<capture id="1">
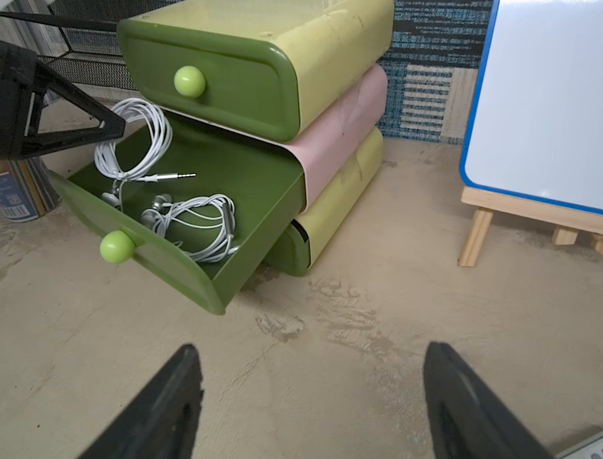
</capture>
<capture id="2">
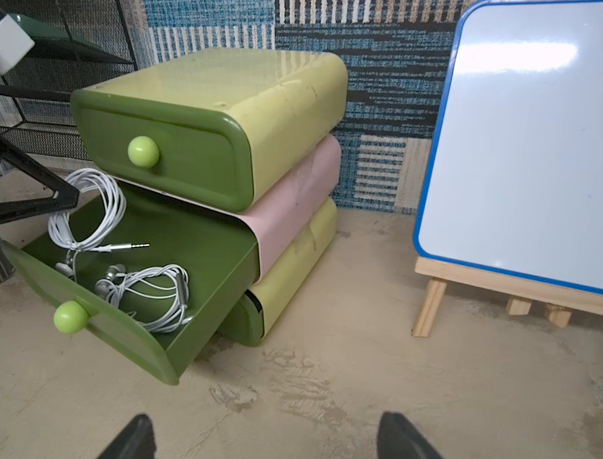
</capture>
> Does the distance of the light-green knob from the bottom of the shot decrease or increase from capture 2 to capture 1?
Increase.
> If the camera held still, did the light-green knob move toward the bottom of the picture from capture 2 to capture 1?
No.
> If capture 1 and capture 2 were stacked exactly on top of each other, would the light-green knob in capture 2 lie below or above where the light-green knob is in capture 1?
Below.
